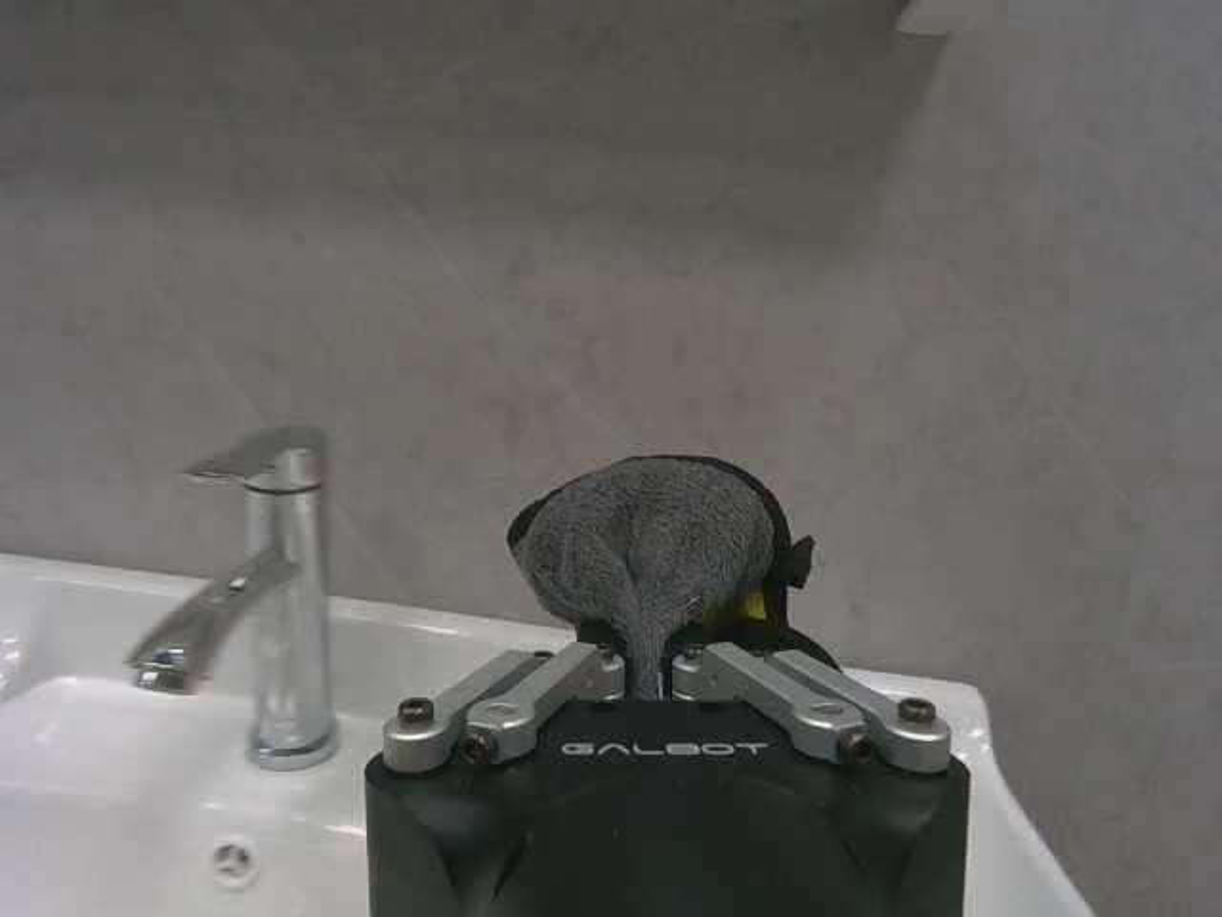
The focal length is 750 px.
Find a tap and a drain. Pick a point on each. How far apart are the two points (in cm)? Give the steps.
Tap: pixel (277, 587), depth ≈ 37.9 cm
Drain: pixel (231, 864), depth ≈ 38.3 cm
Offset across the image ≈ 14.6 cm
Depth offset = 38.3 − 37.9 = 0.4 cm
Distance = √(offset across the image² + depth offset²) = √(14.6² + 0.4²) = 14.6 cm
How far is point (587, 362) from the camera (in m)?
0.44
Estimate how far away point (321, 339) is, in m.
0.45
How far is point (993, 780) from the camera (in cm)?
40.7
